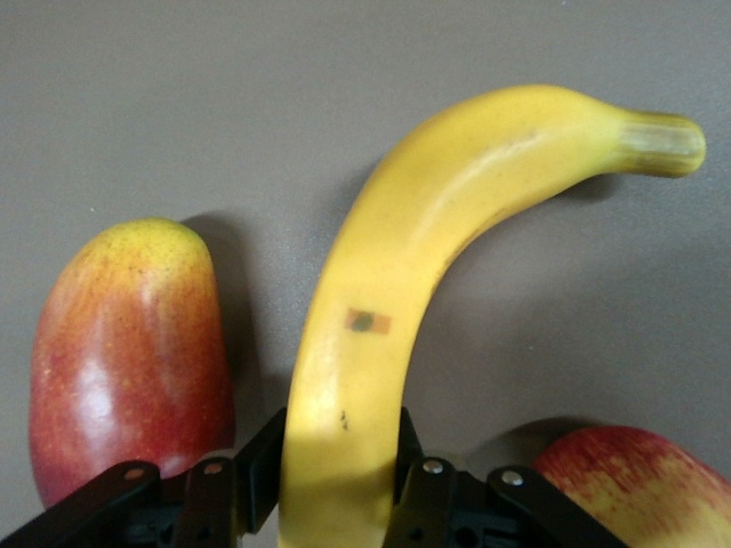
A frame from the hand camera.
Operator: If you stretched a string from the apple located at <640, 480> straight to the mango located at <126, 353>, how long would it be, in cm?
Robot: 15.3 centimetres
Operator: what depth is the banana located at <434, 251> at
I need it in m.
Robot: 0.120 metres
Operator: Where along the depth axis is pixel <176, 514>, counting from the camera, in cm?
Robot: 10.4 centimetres
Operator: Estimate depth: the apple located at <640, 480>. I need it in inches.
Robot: 4.8 inches
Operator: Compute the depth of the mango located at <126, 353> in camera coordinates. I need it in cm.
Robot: 13.3 centimetres
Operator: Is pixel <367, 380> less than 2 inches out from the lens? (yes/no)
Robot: no
